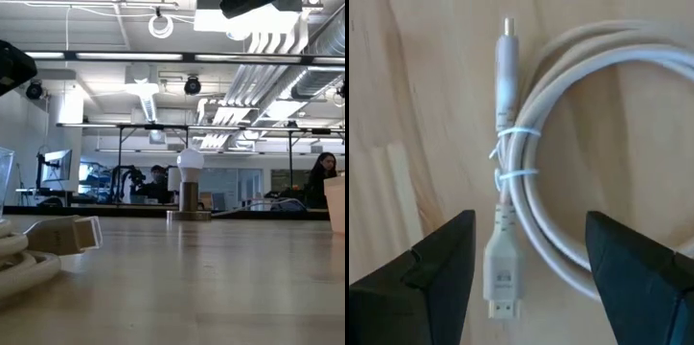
lateral offset of the coil at [646, 154] from the gripper fingers?
Answer:
Should be 6.9 cm right.
Along the line the hand is pointing, how far ahead of the fingertips does the coil at [646, 154] lie?
Answer:
That'd be 7.0 cm.
how much up/down does the arm need to go, in the gripper's own frame, to face the coil at [646, 154] straight on
Answer:
Looks like 0.8 cm up.
